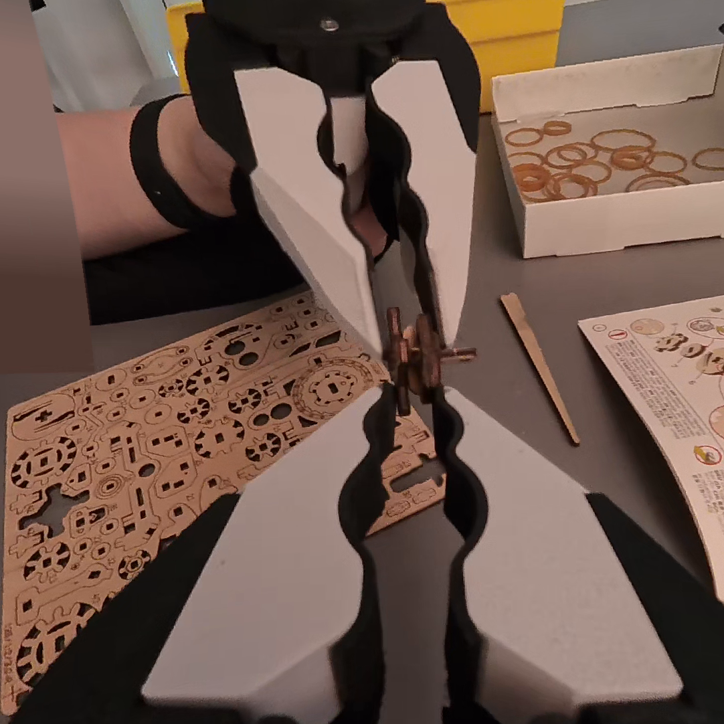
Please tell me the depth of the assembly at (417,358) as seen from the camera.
That's 14.3 centimeters.
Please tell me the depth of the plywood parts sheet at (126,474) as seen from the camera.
That's 25.3 centimeters.
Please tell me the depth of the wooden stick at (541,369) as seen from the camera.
That's 24.6 centimeters.
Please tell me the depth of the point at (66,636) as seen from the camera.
That's 20.0 centimeters.
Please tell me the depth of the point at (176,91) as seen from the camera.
That's 62.7 centimeters.
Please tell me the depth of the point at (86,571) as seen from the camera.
That's 21.9 centimeters.
